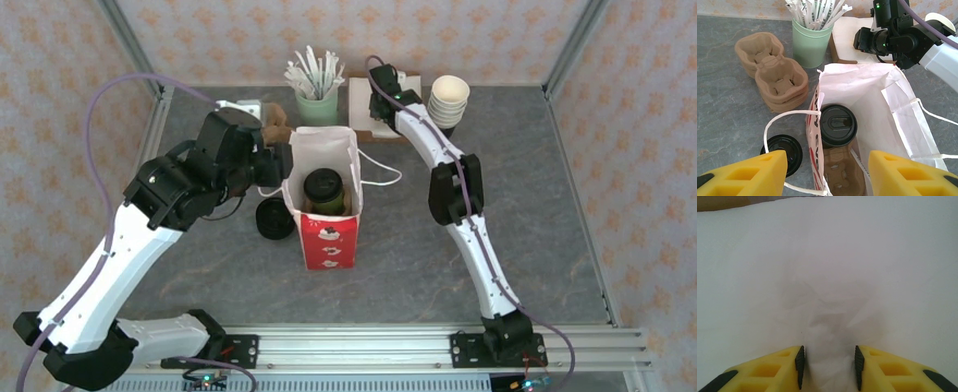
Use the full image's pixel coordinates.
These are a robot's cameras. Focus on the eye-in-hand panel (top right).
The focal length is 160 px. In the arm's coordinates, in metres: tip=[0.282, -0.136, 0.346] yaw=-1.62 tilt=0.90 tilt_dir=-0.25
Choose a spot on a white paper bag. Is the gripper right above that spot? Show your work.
White paper bag: pixel (876, 102)
Where the gripper would land: (797, 167)
Error right in the picture ≈ 0.126 m
Error up in the picture ≈ 0.106 m
Picture right, in the arm's axes = (cos(yaw), sin(yaw)) = (cos(-1.62), sin(-1.62)) = (-0.049, -0.999)
Picture up, in the arm's axes = (-sin(yaw), cos(yaw)) = (0.999, -0.049)
Move = error right × picture right + error up × picture up = 0.126 × (-0.049, -0.999) + 0.106 × (0.999, -0.049) = (0.100, -0.131) m
Target = tip + move = (0.282, -0.136) + (0.100, -0.131) = (0.382, -0.267) m
Length of the move = √(0.100² + (-0.131)²) = 0.165 m
Lined up (within 0.02 m)? 0.165 ≥ 0.02, so no
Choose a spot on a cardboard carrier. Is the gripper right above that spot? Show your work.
Cardboard carrier: pixel (837, 180)
Where the gripper would land: (797, 167)
Error right in the picture ≈ 0.101 m
Error up in the picture ≈ -0.027 m
Picture right, in the arm's axes = (cos(yaw), sin(yaw)) = (cos(-1.62), sin(-1.62)) = (-0.049, -0.999)
Picture up, in the arm's axes = (-sin(yaw), cos(yaw)) = (0.999, -0.049)
Move = error right × picture right + error up × picture up = 0.101 × (-0.049, -0.999) + (-0.027) × (0.999, -0.049) = (-0.032, -0.100) m
Target = tip + move = (0.282, -0.136) + (-0.032, -0.100) = (0.250, -0.236) m
Length of the move = √((-0.032)² + (-0.100)²) = 0.105 m
Lined up (within 0.02 m)? 0.105 ≥ 0.02, so no
